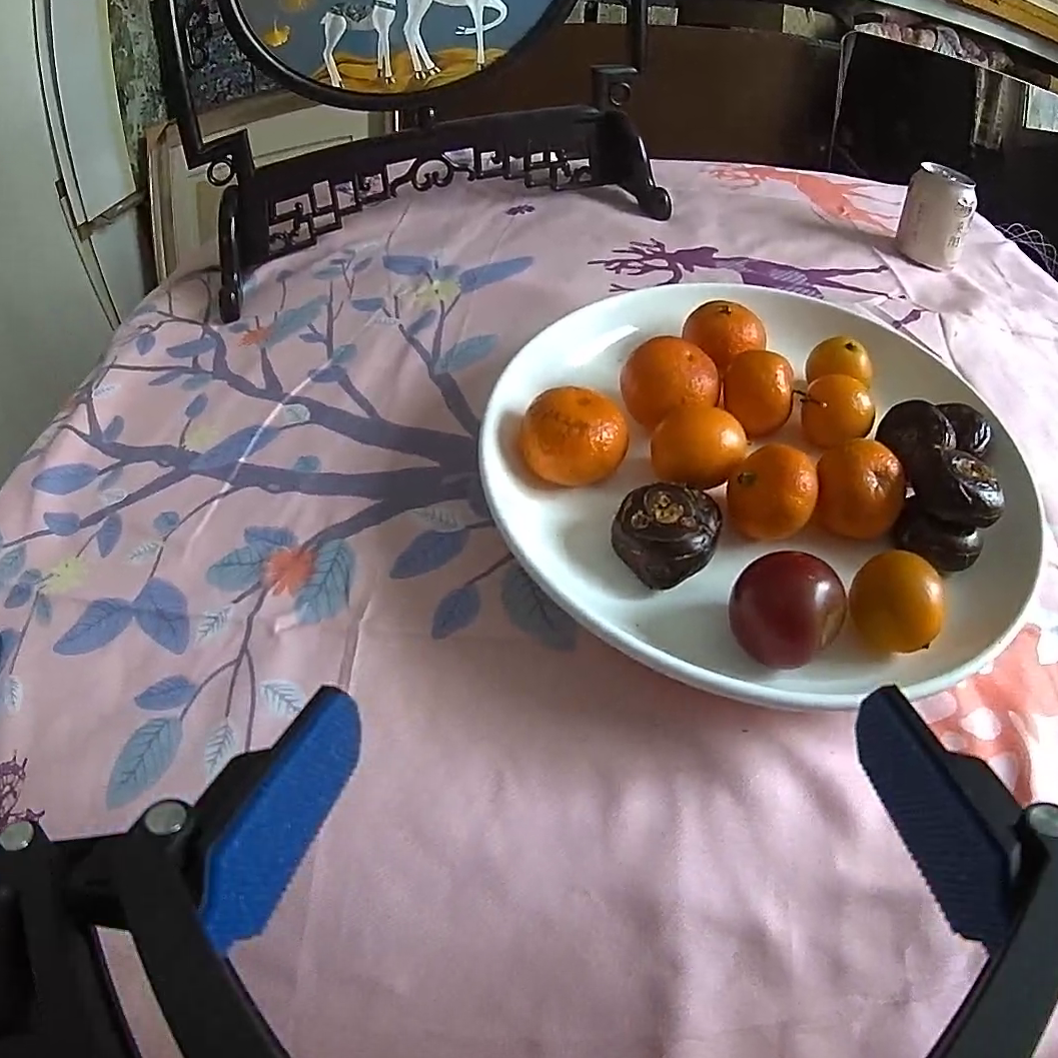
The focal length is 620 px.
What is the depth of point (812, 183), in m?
0.60
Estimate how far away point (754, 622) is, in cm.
19.3
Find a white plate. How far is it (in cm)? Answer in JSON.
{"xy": [558, 532], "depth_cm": 24.1}
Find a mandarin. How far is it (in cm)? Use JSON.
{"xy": [575, 431], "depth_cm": 24.1}
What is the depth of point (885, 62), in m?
0.83
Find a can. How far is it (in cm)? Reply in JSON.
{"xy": [942, 201], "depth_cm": 42.2}
